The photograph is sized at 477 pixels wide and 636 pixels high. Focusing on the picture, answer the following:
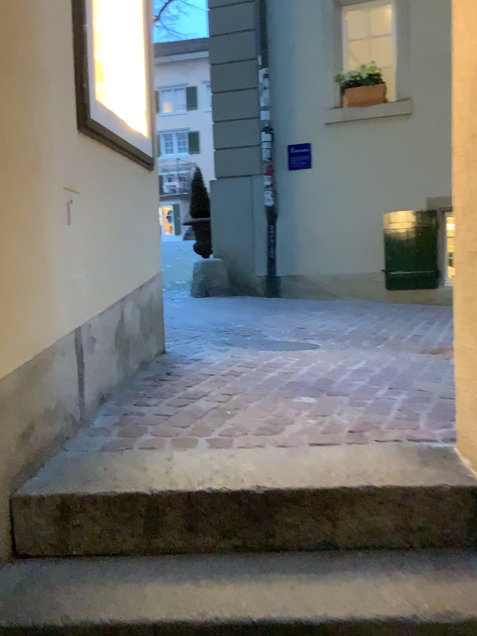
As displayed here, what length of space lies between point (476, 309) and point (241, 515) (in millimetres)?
817

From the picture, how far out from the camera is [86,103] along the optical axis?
8.39 feet

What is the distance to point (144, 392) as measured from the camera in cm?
284

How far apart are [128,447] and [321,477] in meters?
0.66

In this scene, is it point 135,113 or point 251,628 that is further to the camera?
point 135,113

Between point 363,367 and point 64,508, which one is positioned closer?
point 64,508

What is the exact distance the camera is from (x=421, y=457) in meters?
1.96

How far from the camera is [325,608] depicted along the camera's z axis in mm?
1507

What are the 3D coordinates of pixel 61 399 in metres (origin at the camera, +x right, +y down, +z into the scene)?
(-0.58, 0.27, 2.26)

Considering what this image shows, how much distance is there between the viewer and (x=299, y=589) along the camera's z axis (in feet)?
5.18

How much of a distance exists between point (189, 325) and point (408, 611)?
10.9 ft

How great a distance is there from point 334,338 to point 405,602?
286cm

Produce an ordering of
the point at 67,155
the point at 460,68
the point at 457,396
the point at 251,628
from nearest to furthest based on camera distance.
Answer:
1. the point at 251,628
2. the point at 460,68
3. the point at 457,396
4. the point at 67,155

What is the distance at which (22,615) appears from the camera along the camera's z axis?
61.3 inches

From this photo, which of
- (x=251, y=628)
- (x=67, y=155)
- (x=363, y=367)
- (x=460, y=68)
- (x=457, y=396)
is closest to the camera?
(x=251, y=628)

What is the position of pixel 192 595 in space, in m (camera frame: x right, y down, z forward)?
(-0.10, 0.64, 1.58)

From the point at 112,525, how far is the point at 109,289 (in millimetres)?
1241

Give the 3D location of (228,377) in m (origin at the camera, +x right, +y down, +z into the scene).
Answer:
(-0.04, 0.27, 3.08)

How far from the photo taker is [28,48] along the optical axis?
2036 millimetres

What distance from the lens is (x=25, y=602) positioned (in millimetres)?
1592

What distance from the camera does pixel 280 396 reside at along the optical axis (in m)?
2.72

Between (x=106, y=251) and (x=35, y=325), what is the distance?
830 mm
